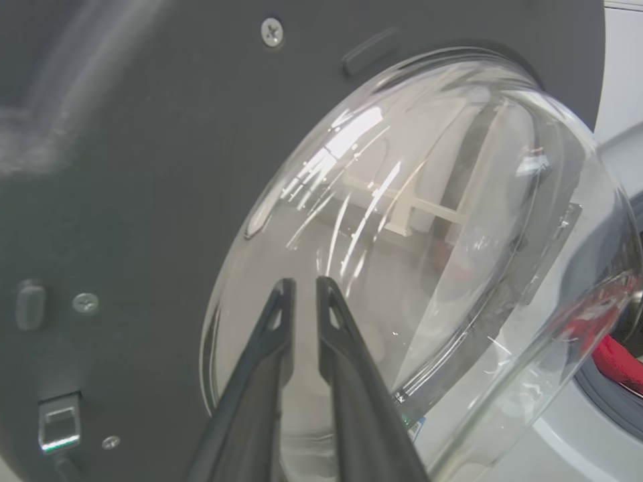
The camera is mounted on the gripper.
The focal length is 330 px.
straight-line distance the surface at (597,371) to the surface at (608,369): 0.021 m
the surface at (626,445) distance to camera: 0.391 m
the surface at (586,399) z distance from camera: 0.406 m
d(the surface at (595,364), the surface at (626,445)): 0.096 m
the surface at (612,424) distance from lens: 0.394 m
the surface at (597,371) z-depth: 0.430 m
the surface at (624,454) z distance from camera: 0.394 m
